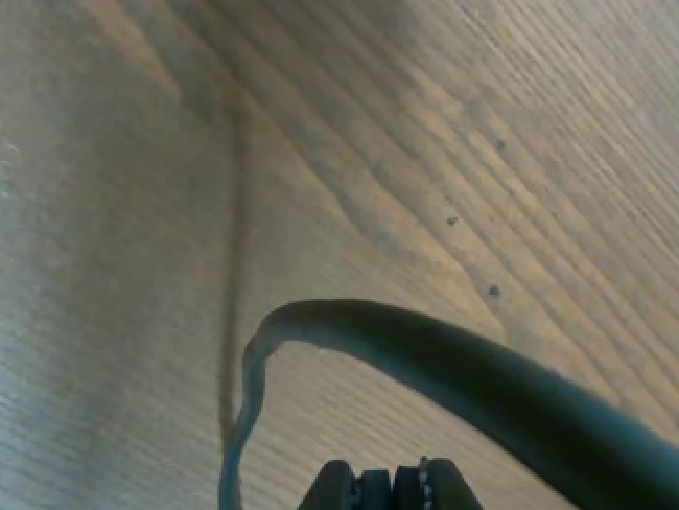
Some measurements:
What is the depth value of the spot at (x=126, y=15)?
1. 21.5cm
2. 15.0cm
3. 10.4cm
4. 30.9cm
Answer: 1
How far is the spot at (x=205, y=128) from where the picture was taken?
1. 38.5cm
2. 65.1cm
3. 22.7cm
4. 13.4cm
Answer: 3
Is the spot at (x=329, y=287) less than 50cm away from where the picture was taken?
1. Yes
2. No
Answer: 1
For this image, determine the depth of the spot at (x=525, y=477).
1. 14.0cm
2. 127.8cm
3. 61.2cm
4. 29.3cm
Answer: 4
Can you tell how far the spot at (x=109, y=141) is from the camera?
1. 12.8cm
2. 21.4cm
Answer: 2
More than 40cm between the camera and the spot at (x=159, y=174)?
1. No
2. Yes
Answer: 1
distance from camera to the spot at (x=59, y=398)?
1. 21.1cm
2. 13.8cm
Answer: 1
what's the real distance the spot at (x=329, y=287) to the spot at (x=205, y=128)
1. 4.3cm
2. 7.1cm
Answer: 2
